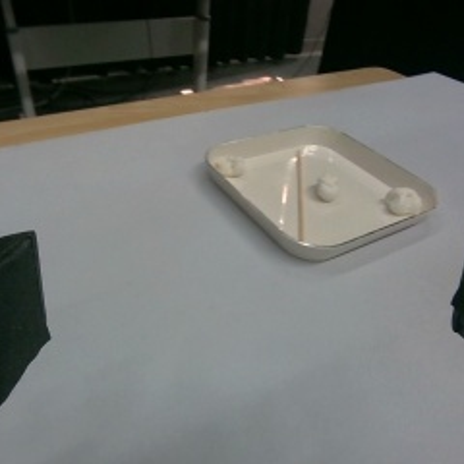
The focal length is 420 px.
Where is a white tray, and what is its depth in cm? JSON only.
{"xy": [269, 169], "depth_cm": 37.7}
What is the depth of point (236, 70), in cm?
232.4
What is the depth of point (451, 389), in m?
0.22
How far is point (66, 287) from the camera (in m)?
0.26
